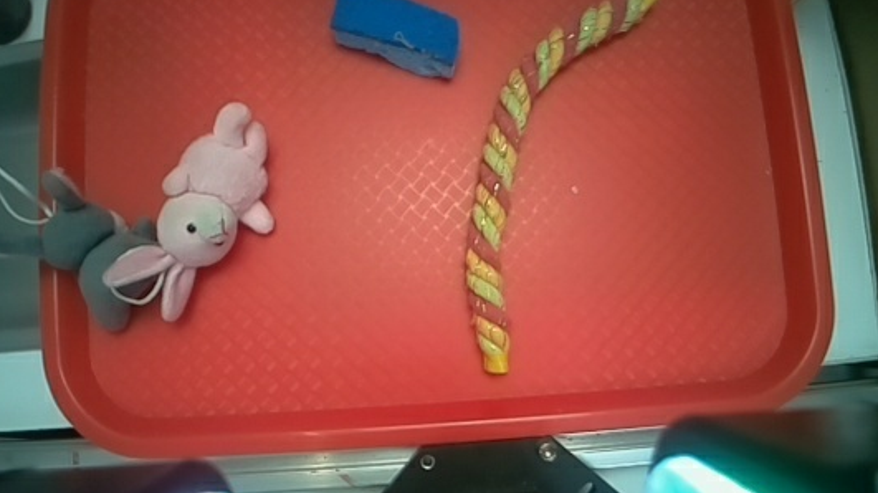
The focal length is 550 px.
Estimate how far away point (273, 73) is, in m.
0.290
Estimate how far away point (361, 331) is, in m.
0.282
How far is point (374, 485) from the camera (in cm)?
28.2
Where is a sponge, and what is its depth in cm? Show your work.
Pixel: (394, 25)
Edge pixels: (335, 9), (458, 53)
Apparent span = √((458 − 335)² + (53 − 9)²) = 131 px
Physical span ≈ 6.8 cm
Depth = focal length × physical span ÷ apparent span = 550 × 6.8 ÷ 131 = 28.5 cm
